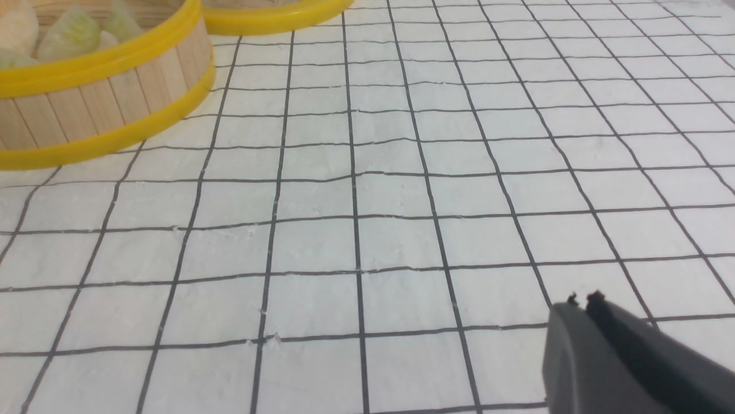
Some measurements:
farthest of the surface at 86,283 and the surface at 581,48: the surface at 581,48
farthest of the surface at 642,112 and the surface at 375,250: the surface at 642,112
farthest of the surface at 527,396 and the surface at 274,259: the surface at 274,259
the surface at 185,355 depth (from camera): 10 in
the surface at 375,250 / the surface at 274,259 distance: 2 in
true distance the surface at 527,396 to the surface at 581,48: 14 in
